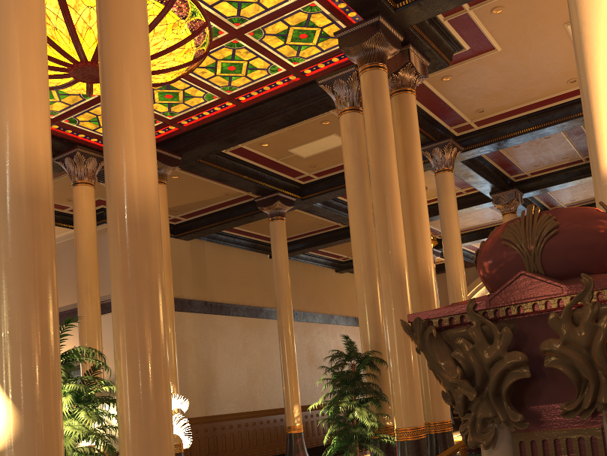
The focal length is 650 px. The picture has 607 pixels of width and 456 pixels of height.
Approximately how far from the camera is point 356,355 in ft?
26.4

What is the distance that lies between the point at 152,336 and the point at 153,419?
1.79ft

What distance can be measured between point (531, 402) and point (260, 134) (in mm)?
10552

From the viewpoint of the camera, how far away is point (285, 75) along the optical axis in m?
10.1

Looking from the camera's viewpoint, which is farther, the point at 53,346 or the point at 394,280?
the point at 394,280

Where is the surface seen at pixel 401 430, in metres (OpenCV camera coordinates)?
(1.16, 2.33, 7.26)

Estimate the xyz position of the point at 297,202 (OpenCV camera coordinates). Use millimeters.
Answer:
(-133, -555, 15153)

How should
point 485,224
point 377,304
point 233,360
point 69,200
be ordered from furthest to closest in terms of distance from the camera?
point 485,224, point 233,360, point 69,200, point 377,304

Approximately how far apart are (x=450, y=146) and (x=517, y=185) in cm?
461

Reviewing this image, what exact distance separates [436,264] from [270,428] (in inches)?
392

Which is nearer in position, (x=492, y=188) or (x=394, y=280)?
(x=394, y=280)

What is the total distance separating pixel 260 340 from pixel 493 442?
18192 mm

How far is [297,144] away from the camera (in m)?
12.8

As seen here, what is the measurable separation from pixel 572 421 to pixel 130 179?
396cm

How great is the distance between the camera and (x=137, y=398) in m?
4.21

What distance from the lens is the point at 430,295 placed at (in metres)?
8.34

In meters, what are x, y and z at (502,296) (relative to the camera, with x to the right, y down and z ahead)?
(0.33, 0.11, 1.07)

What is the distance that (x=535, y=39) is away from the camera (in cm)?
972

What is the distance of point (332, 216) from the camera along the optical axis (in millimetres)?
16483

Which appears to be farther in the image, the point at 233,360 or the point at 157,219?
the point at 233,360

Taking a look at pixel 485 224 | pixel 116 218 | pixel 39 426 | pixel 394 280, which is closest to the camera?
pixel 39 426

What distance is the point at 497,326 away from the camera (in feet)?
3.56

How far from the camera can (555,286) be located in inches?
40.1
